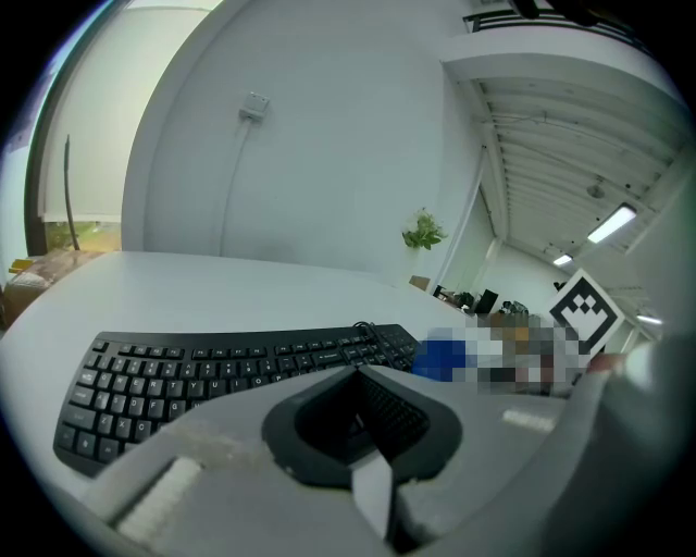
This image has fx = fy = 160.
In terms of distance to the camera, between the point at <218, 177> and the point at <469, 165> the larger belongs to the point at <469, 165>.
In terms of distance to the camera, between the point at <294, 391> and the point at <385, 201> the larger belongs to the point at <385, 201>.
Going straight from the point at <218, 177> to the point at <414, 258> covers 744 millimeters.
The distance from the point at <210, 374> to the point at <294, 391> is 106 millimeters.
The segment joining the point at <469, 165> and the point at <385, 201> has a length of 1224 millimeters.
